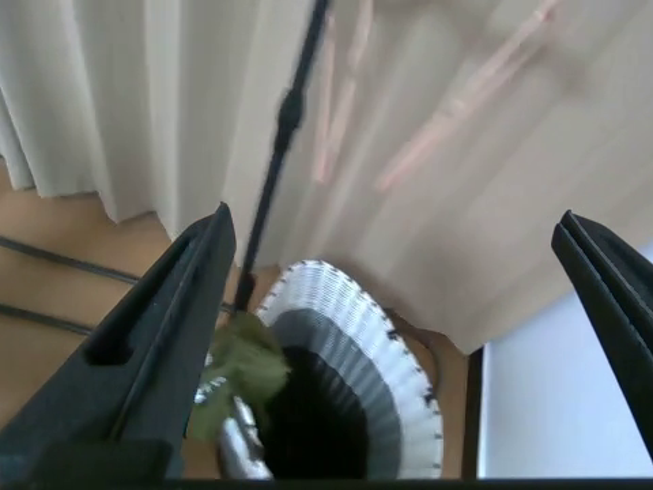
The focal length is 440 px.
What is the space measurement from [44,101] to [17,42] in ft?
0.48

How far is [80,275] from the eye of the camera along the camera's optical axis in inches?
44.50

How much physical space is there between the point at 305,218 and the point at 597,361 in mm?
757

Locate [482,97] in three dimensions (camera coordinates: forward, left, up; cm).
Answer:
(80.3, -29.0, 27.5)

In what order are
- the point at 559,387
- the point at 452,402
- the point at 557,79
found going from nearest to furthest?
1. the point at 557,79
2. the point at 559,387
3. the point at 452,402

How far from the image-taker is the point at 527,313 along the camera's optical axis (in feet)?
3.78

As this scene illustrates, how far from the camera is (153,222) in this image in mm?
1247

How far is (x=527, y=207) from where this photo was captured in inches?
37.08

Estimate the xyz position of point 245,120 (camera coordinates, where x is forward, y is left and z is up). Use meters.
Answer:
(0.933, 0.166, 0.258)

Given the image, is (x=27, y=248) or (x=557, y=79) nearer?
(x=557, y=79)

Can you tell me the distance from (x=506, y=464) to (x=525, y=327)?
0.35m

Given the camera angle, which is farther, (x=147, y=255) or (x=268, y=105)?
(x=147, y=255)

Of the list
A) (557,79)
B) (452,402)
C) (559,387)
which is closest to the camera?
(557,79)

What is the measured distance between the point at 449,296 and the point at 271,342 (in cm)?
71.8

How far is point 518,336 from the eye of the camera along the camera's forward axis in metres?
1.18

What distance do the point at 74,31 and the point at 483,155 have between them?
0.80 meters

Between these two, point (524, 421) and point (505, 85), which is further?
point (524, 421)

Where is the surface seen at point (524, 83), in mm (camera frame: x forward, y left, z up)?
(764, -353, 289)

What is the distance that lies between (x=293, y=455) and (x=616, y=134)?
3.063ft

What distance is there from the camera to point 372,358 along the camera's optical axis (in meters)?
0.93

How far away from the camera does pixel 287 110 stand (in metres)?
0.55

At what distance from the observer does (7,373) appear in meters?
0.99

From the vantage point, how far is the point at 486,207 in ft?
3.26
